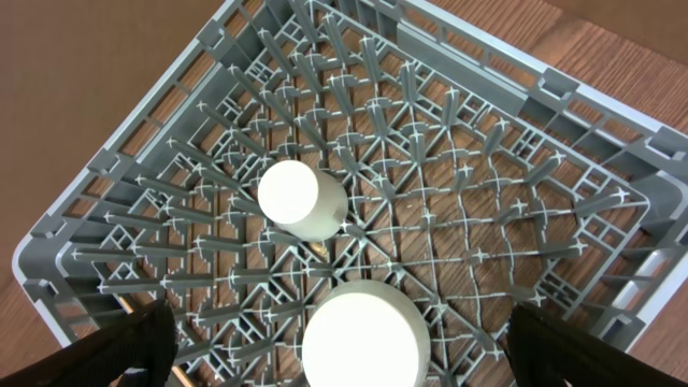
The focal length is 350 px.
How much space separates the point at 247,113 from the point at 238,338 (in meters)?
0.274

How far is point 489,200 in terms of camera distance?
374 mm

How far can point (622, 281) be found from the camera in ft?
0.962

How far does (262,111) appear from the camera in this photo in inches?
17.97

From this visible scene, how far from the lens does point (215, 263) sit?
42.8 cm

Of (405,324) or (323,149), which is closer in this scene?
(405,324)

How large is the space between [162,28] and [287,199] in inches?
12.67

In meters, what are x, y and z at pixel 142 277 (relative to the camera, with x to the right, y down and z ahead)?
(-0.252, 0.109, 0.440)

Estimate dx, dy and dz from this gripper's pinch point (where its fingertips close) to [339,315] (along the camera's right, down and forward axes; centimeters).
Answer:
(-0.1, 7.0, 20.0)

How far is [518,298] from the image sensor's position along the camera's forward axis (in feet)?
0.980

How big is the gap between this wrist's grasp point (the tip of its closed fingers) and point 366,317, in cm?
20.7

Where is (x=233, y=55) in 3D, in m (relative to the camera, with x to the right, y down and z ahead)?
(-0.134, -0.172, 0.436)

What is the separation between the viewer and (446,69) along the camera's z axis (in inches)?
15.21

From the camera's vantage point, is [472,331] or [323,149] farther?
[323,149]

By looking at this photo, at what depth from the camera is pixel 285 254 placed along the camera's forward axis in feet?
1.315

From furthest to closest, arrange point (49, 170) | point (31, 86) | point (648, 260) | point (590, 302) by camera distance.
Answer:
point (49, 170), point (31, 86), point (590, 302), point (648, 260)

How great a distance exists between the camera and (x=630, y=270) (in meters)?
0.302

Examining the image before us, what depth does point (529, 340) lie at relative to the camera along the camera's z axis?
8.5 centimetres

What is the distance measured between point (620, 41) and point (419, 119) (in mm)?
235

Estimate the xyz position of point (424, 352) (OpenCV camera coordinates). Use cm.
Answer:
(7.1, 13.7, 29.6)

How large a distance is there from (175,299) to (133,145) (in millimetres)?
229

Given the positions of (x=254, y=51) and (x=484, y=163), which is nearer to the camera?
(x=484, y=163)

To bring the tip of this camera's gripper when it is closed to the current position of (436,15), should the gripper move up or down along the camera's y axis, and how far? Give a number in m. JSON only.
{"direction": "up", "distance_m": 0.201}

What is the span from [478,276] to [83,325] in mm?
431

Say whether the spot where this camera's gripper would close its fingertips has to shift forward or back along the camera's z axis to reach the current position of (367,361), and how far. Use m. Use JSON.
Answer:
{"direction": "forward", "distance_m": 0.186}

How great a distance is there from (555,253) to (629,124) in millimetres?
125

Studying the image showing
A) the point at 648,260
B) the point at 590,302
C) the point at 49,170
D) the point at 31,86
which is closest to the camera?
the point at 648,260
